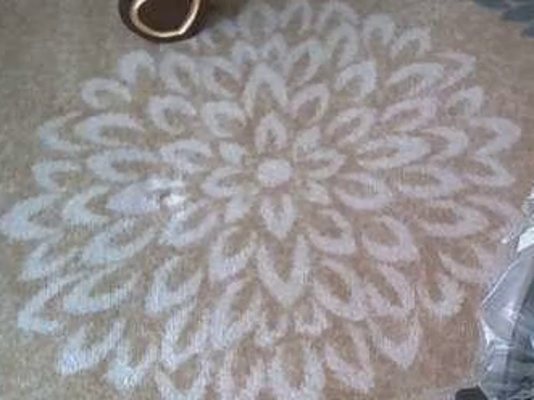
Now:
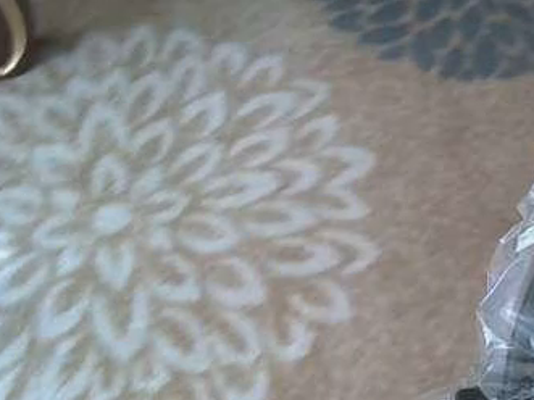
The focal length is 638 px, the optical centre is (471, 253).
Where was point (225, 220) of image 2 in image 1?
[378, 180]
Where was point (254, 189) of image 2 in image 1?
[405, 153]
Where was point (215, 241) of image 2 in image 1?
[369, 199]
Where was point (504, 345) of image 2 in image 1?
moved
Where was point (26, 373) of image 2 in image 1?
[200, 309]
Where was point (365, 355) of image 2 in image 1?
hidden
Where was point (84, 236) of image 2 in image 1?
[250, 187]
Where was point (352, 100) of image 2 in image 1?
[498, 74]
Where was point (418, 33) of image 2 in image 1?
out of view
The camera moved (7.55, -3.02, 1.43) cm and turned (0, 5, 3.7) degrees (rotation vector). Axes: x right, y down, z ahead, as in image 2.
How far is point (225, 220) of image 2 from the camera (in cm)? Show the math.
Match in image 1: (378, 180)
Lens distortion: small
Without the rotation = (378, 180) rotated by (0, -5, -3.7) degrees = (316, 187)
Disparity in x = 316 - 225 = 91 px
Pixels from centre = 316 - 471 = -155 px
Depth = (focal length × move right - pixels from centre × move ahead) / disparity = (638 × 7.55 - (-155) × 1.43) / 91 = (4816.9 - (-221.65)) / 91 = 5038.55 / 91 = 55.4 cm
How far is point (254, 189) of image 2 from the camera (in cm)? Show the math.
Match in image 1: (405, 153)
Lens distortion: small
Without the rotation = (405, 153) rotated by (0, -5, -3.7) degrees = (342, 158)
Disparity in x = 342 - 254 = 88 px
Pixels from centre = 342 - 471 = -129 px
Depth = (focal length × move right - pixels from centre × move ahead) / disparity = (638 × 7.55 - (-129) × 1.43) / 88 = (4816.9 - (-184.47)) / 88 = 5001.37 / 88 = 56.8 cm
